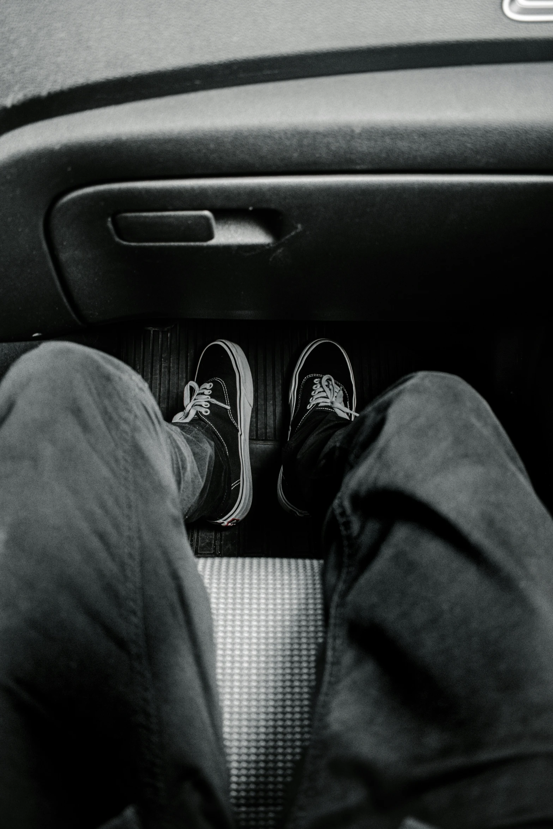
Q: how long the white rubber sole at [243, 429] in real life
Measure in cm. Use a full sentence.
A: The estimate for the length of the white rubber sole at [243, 429] is 25.9 cm.
Q: Set the gripper width for the black sneaker at [224, 418]: how wide is it? Measure in cm. Use a full sentence.
A: A grasp on the black sneaker at [224, 418] requires a jaw opening of about 11.6 cm.
Q: Give me the longest visible dimension of the black sneaker at [224, 418]. Measure in cm. Use a full sentence.
A: Measured along its longest side, the black sneaker at [224, 418] is about 27.1 cm.
Q: please estimate depth for the white rubber sole at [243, 429]
Measure in cm. Use a full sentence.
A: In camera coordinates, the white rubber sole at [243, 429] has a depth of 112.6 cm.
